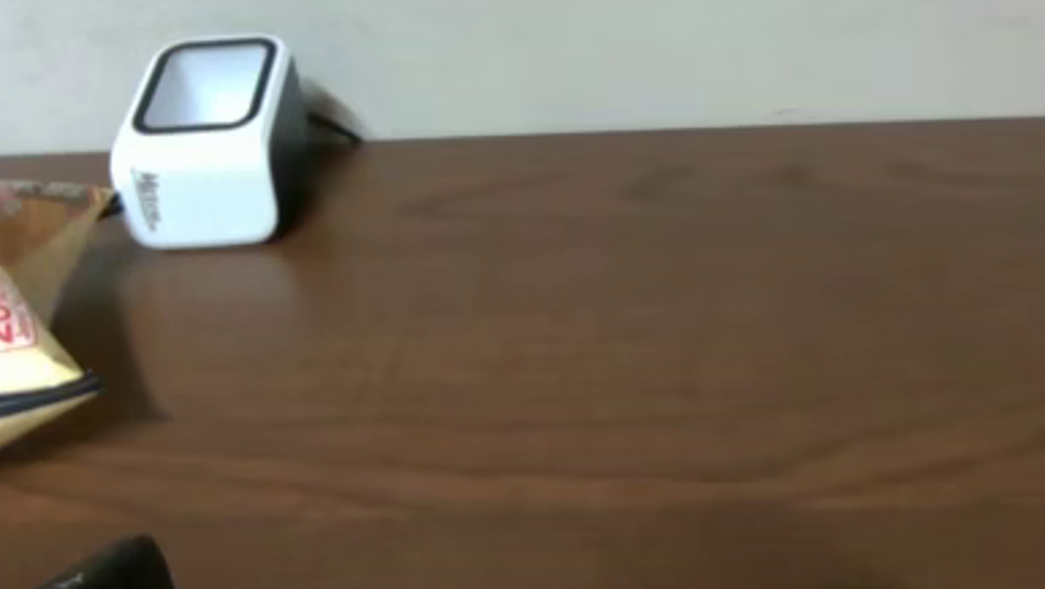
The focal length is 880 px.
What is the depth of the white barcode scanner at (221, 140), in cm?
49.5
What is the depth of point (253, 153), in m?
0.47
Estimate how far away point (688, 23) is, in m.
0.57
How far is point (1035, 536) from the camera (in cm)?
29.6
